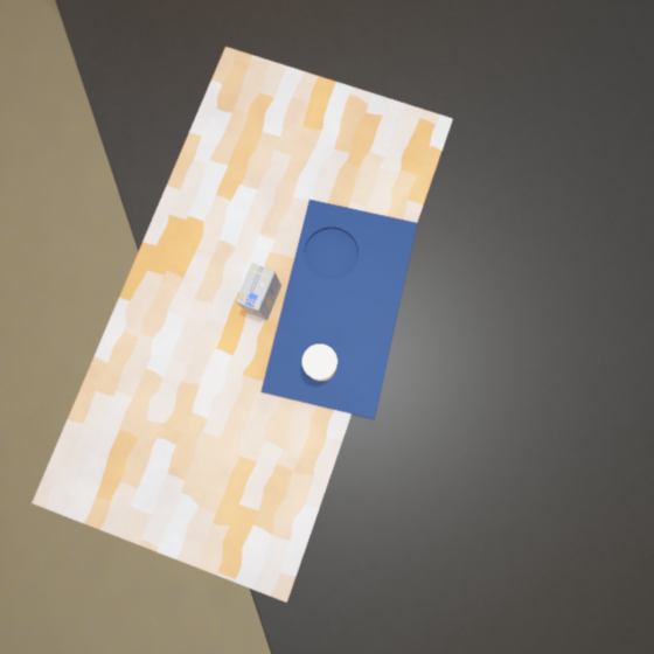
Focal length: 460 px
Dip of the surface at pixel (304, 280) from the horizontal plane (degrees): 0
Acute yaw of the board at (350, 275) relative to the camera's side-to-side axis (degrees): 77
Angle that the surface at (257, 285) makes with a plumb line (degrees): 90
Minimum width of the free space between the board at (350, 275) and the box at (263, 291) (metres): 0.006
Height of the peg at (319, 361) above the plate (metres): 0.067
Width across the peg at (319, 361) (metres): 0.028
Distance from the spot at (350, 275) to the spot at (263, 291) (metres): 0.095
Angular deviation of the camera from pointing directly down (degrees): 8
